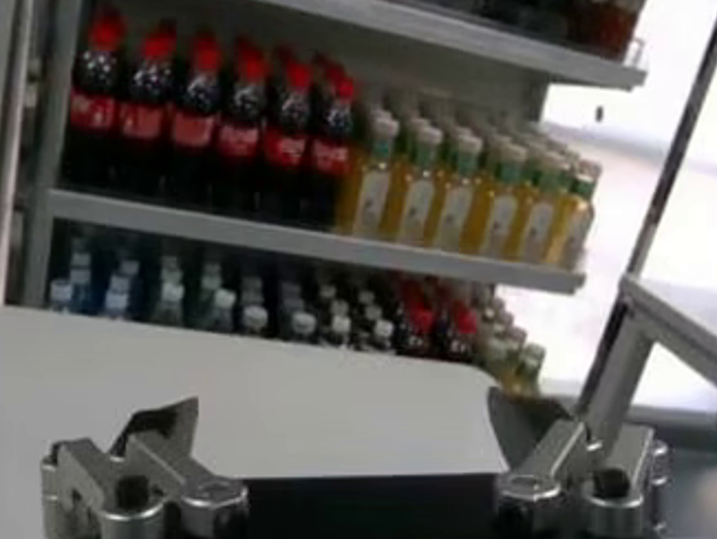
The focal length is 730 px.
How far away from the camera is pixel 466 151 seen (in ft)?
3.85

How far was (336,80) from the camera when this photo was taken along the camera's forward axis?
1.15 m

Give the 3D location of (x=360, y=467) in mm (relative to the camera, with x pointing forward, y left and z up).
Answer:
(475, -1, -128)

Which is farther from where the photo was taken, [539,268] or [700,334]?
[539,268]

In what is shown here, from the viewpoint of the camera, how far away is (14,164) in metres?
0.91

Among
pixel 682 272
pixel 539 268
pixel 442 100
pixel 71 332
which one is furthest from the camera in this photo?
pixel 682 272

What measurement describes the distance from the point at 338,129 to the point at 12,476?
0.82m

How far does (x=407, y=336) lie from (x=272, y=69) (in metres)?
0.49

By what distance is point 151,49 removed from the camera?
1.02 m

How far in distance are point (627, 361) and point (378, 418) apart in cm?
72.3

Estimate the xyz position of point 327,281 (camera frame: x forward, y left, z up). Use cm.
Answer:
(138.2, 6.0, -2.2)

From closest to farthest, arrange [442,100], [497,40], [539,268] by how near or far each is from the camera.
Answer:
[497,40] → [539,268] → [442,100]

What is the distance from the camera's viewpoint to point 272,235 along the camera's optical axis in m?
1.12

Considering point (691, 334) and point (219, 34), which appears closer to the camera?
point (691, 334)

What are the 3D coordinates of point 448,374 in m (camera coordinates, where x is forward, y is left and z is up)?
(0.631, -0.077, -0.090)

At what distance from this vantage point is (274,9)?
1.34m

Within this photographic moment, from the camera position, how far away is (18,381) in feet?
1.50

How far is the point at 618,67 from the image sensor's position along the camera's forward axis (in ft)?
3.93

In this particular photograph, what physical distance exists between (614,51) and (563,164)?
203 millimetres

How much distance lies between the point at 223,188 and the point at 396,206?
0.28 meters

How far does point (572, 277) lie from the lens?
128.6cm

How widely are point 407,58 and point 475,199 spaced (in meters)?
0.40

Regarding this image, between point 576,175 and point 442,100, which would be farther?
point 442,100
